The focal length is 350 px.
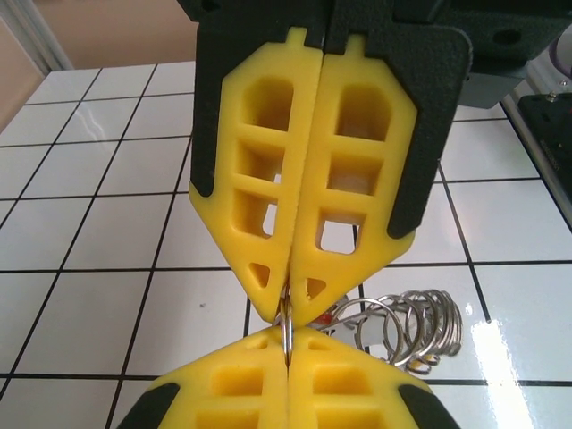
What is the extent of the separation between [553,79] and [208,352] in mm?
539

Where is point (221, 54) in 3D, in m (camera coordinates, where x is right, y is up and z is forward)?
(-0.013, 0.034, 0.073)

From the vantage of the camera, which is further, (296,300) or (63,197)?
(63,197)

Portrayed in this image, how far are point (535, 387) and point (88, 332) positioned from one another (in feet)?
1.198

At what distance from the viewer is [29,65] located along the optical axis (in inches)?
24.49

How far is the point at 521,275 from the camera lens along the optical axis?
30.6 centimetres

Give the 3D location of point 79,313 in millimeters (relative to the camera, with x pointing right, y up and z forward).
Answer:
(-192, -90, 327)

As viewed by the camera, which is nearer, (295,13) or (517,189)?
(295,13)

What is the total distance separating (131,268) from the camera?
1.154 feet

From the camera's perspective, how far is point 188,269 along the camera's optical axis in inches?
13.56

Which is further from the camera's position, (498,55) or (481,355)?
(481,355)

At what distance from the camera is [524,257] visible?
1.037 ft

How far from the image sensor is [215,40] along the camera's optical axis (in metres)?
0.072

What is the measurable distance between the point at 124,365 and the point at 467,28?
0.323m

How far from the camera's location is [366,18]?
65 millimetres

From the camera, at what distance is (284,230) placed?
7.9 centimetres

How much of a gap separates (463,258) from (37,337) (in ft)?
1.295
